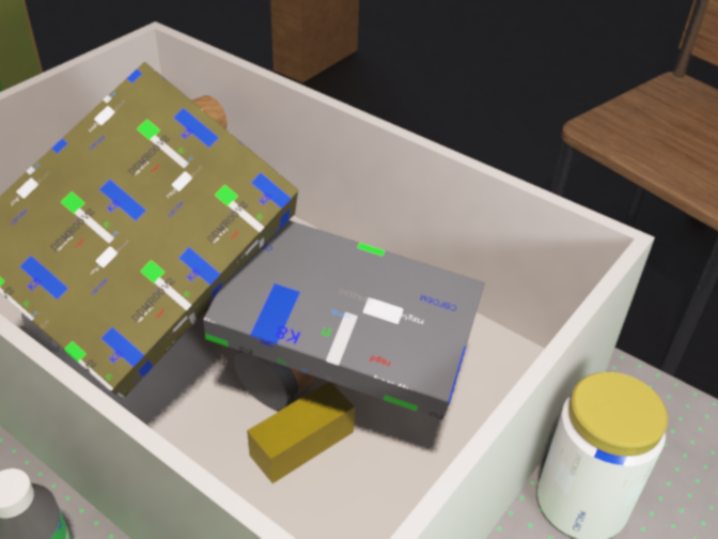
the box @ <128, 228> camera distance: 60 cm
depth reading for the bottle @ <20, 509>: 55 cm
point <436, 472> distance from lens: 69 cm
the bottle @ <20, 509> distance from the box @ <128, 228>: 21 cm
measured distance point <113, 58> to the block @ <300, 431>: 48 cm
